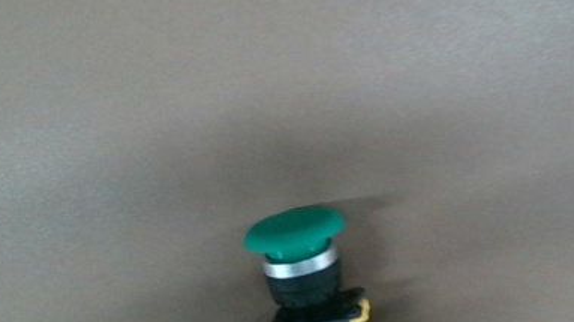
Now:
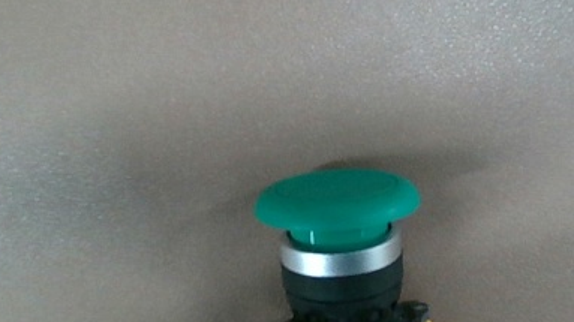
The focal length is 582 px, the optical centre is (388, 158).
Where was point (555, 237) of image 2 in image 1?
[477, 260]
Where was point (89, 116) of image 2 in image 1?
[179, 168]
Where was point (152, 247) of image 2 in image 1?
[214, 254]
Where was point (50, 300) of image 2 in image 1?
[146, 285]
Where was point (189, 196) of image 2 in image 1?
[240, 222]
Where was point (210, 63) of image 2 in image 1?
[258, 138]
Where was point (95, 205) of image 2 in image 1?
[179, 225]
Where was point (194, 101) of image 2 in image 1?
[246, 161]
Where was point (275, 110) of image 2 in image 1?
[298, 169]
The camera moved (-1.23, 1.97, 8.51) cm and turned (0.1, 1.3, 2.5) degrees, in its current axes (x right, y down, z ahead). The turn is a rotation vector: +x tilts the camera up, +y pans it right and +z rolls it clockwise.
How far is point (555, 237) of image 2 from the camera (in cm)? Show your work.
Match in image 1: (477, 260)
Lens distortion: small
With the camera's turn undone = (477, 260) rotated by (-0.1, -1.3, -2.5) degrees = (468, 257)
Disparity in x = 468 - 555 = -87 px
Pixels from centre = 468 - 388 = 80 px
Depth = (focal length * move right - pixels from centre * move ahead) / disparity = (582 * (-1.23) - 80 * 8.51) / (-87) = (-715.86 - 680.8) / (-87) = -1396.66 / (-87) = 16.1 cm
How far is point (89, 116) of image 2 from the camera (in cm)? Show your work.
Match in image 1: (179, 168)
Lens distortion: small
With the camera's turn undone = (179, 168) rotated by (-0.1, -1.3, -2.5) degrees = (165, 179)
Disparity in x = 165 - 89 = 76 px
Pixels from centre = 165 - 388 = -223 px
Depth = (focal length * move right - pixels from centre * move ahead) / disparity = (582 * (-1.23) - (-223) * 8.51) / 76 = (-715.86 - (-1897.73)) / 76 = 1181.87 / 76 = 15.6 cm
